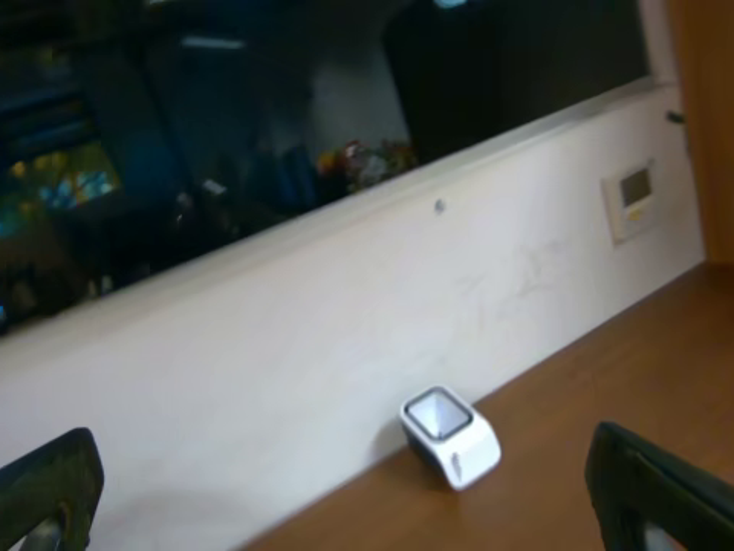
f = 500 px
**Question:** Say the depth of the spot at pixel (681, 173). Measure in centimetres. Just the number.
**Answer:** 98.1

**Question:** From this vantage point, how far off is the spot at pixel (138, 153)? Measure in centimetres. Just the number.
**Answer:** 63.9

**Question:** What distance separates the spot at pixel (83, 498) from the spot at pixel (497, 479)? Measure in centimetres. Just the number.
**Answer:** 64.8

